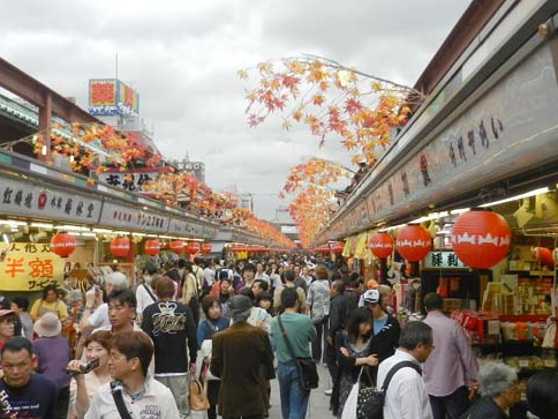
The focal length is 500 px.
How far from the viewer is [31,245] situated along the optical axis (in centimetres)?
1375

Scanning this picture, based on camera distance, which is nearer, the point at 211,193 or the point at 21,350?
the point at 21,350

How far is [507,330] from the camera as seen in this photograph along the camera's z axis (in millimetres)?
7685

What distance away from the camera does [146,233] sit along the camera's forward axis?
753 inches

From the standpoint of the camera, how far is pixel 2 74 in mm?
11801

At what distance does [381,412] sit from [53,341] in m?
4.24

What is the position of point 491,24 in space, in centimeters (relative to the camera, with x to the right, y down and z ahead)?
(186, -161, 430)

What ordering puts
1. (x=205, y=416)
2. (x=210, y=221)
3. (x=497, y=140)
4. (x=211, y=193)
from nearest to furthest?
(x=497, y=140) < (x=205, y=416) < (x=210, y=221) < (x=211, y=193)

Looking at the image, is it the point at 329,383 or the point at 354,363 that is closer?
the point at 354,363

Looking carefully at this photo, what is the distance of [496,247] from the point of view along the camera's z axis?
14.8 feet

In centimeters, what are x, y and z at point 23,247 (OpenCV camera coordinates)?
(-662, 101, 1361)

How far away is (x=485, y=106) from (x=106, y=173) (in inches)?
848

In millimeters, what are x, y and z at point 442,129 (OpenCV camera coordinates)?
(1748, -849, 5262)

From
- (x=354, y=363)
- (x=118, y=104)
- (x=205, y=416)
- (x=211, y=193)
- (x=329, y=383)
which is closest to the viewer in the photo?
(x=354, y=363)

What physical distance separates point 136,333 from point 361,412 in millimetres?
2046

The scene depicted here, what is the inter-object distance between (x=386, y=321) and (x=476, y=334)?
2.22 metres

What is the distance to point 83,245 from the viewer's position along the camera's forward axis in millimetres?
18580

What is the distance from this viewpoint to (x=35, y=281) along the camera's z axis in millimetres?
13641

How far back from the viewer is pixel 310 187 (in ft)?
93.4

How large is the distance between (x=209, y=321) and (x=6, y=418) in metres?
3.96

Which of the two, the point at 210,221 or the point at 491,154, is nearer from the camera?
the point at 491,154

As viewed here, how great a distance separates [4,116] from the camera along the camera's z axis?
51.7 feet

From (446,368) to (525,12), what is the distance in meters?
4.20
